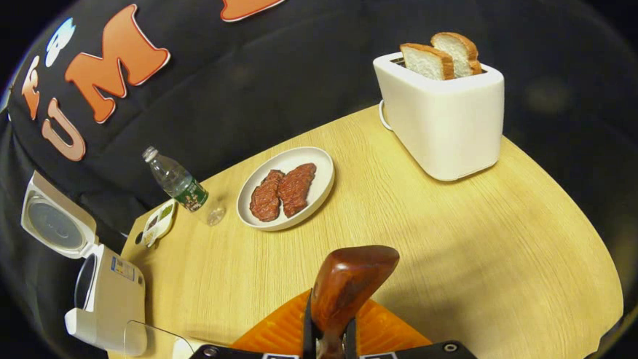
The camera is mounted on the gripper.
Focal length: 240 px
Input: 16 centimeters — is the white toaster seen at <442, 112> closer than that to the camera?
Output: no
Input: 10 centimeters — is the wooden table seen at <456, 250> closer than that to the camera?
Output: no
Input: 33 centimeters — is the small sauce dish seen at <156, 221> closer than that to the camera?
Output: no
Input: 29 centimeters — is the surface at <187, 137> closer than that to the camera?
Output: no
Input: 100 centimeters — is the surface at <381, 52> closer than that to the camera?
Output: yes
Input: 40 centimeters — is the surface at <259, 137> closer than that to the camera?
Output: no
